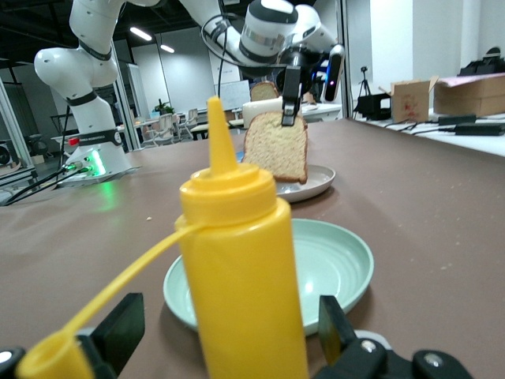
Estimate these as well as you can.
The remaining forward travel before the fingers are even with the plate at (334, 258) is 15 centimeters.
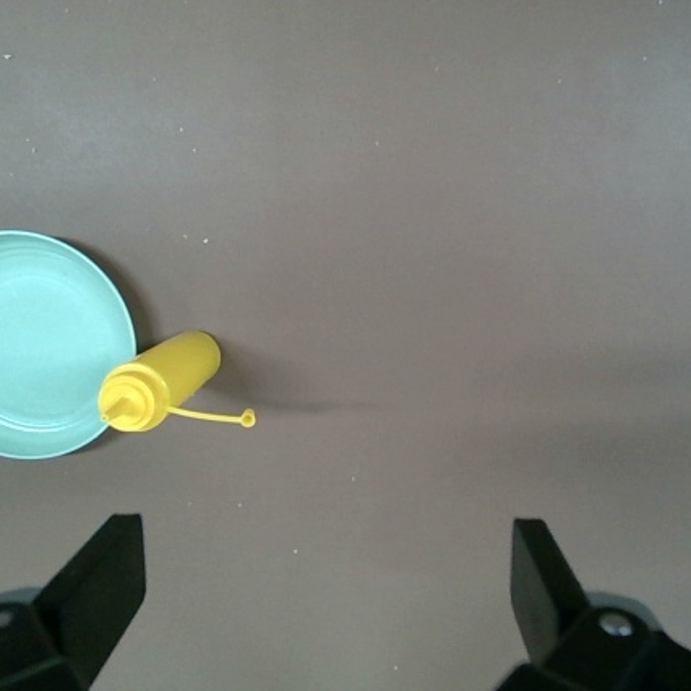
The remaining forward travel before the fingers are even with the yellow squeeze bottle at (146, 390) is 24 centimeters.
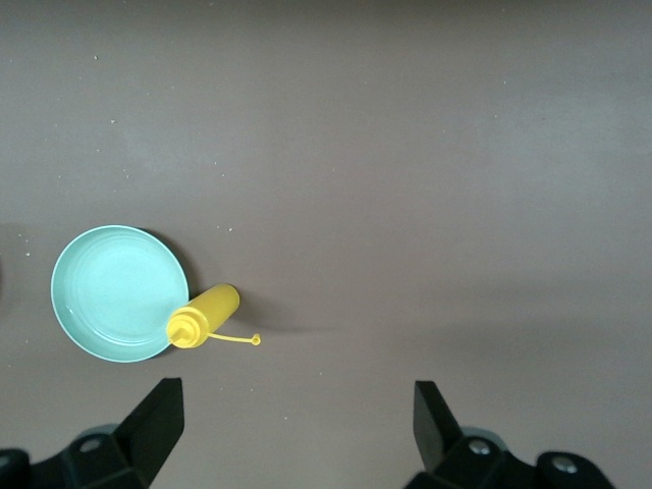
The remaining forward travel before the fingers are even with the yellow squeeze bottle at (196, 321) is 26 centimeters.
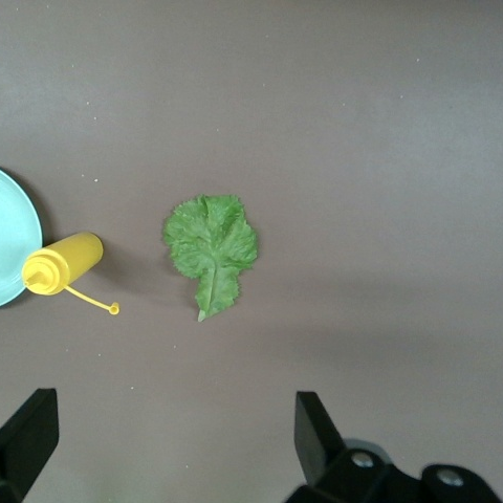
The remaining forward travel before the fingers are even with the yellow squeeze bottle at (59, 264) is 25 centimeters.
